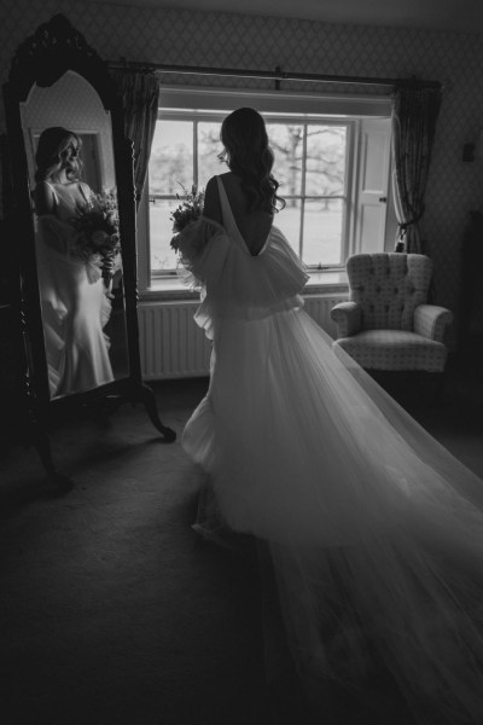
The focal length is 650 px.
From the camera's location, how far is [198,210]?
2951mm

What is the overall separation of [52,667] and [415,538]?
4.12 ft

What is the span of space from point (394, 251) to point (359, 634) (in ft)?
12.7

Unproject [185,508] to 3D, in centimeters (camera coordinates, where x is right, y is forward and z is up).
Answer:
(-26, 301, -68)

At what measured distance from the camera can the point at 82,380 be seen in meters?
3.41

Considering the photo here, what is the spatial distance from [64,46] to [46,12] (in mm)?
1414

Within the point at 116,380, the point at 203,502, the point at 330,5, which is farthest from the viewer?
the point at 330,5

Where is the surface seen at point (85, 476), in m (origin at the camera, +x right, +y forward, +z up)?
(-0.81, 3.33, -0.59)

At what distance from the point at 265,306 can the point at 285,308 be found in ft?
0.35

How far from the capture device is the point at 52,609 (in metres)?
2.27

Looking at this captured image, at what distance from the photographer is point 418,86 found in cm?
489

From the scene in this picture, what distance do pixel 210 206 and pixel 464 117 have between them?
3.46m

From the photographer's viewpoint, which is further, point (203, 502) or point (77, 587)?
point (203, 502)

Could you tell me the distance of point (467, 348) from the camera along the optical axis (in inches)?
218

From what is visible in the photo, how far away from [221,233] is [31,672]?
1729 mm

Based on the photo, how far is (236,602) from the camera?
7.54 ft

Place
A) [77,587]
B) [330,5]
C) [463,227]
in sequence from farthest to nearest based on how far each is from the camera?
[463,227], [330,5], [77,587]

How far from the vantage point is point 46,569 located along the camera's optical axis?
251cm

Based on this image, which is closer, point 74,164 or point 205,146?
point 74,164

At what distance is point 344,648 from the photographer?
74.3 inches

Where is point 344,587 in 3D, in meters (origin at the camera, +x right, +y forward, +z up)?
(0.33, 2.08, -0.73)

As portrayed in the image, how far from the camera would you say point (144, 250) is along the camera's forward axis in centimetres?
470

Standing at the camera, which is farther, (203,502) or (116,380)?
(116,380)
